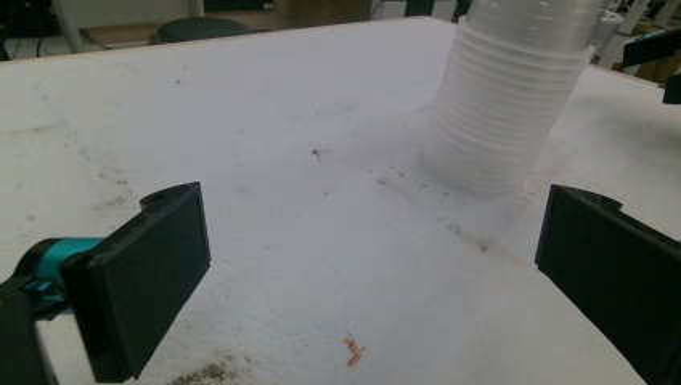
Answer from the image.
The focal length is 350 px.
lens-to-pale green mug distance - pale green mug not found
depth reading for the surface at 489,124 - 0.19 meters
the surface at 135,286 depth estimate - 0.06 meters
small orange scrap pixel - 357,355
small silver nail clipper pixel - not in this picture
